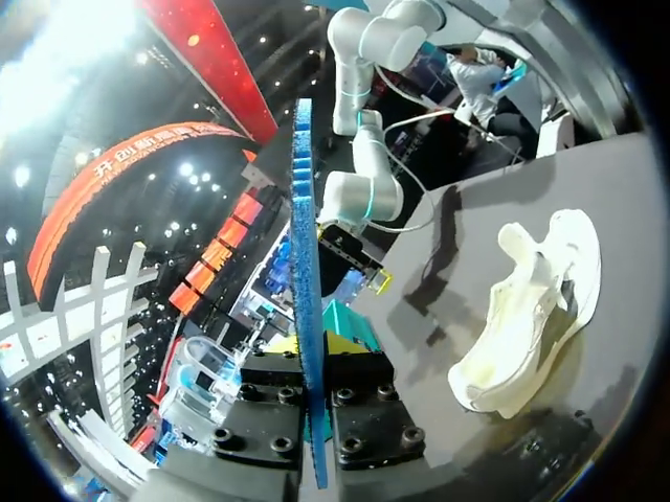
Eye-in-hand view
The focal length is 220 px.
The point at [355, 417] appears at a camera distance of 5.4 cm.
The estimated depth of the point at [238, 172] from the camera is 533.0 cm.
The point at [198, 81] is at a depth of 275.8 cm.
